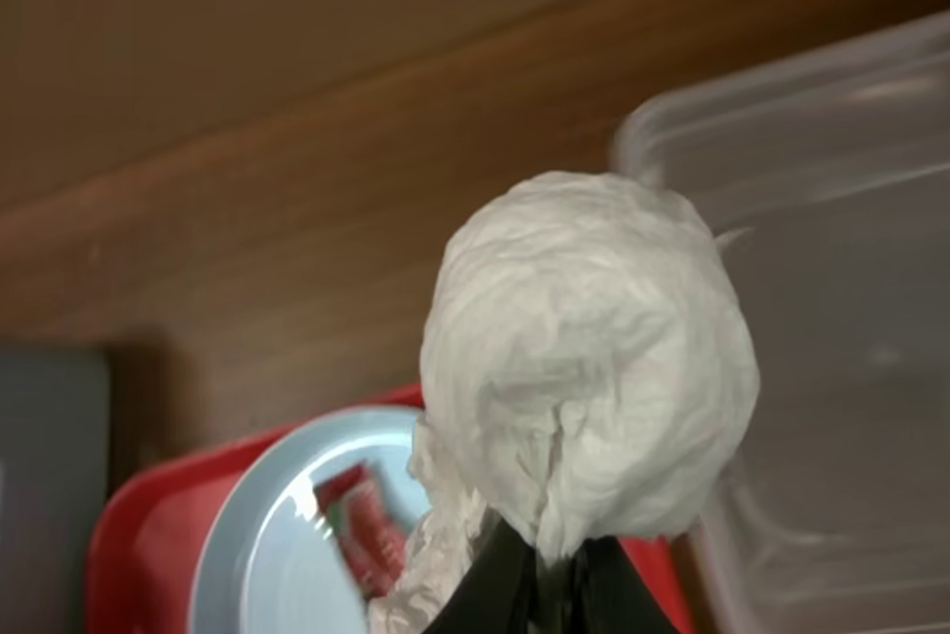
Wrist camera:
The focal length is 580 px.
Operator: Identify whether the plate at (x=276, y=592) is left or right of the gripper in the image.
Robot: left
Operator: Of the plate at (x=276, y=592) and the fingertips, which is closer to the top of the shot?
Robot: the fingertips
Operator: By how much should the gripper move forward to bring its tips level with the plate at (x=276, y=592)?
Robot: approx. 12.2 centimeters
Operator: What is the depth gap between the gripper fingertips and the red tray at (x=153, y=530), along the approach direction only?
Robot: approx. 15.3 centimeters
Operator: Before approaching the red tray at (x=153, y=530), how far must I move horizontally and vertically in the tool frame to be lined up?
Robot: 21.0 centimeters to the left and 15.5 centimeters down
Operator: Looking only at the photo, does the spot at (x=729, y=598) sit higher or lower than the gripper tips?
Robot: lower
